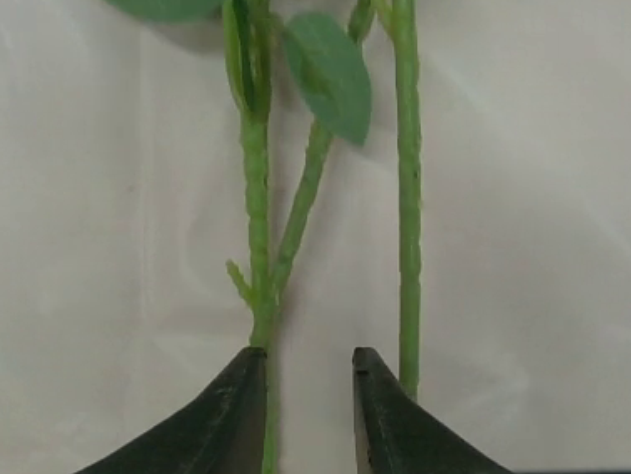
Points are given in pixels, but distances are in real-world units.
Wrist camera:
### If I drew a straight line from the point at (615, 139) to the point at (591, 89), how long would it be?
1.5cm.

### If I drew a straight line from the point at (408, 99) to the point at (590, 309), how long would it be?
8.1cm.

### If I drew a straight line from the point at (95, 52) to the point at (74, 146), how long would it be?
2.6cm.

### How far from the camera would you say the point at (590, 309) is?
18.7cm.

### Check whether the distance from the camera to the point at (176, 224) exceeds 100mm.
Yes.

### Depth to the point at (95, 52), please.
18.5cm.

